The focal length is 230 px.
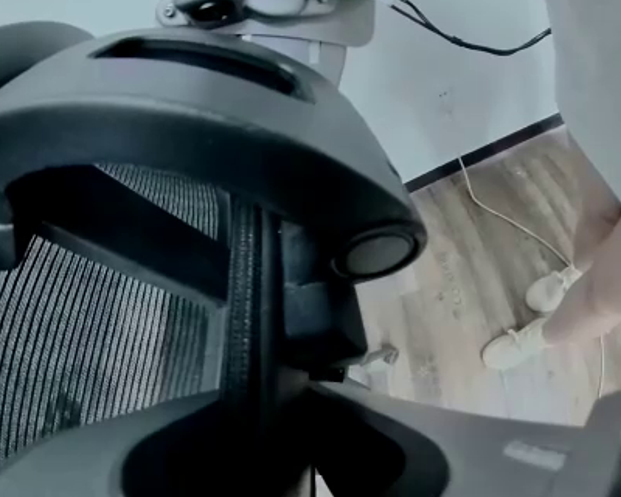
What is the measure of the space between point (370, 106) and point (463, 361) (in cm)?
91.6

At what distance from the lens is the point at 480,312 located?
0.756 m

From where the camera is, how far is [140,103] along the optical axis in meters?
0.038

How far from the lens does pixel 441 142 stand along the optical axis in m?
0.865

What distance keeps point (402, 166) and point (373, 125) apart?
247 mm

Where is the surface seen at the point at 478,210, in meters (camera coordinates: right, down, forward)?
(0.696, -0.166, 0.896)

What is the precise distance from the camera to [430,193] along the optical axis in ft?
3.433

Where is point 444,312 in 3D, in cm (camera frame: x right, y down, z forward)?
(51.1, 23.0, 82.7)

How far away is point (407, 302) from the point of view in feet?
3.027

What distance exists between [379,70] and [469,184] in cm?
61.4

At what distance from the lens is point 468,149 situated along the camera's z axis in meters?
0.896

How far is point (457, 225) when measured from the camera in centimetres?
92.7

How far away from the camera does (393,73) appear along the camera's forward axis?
0.648 meters
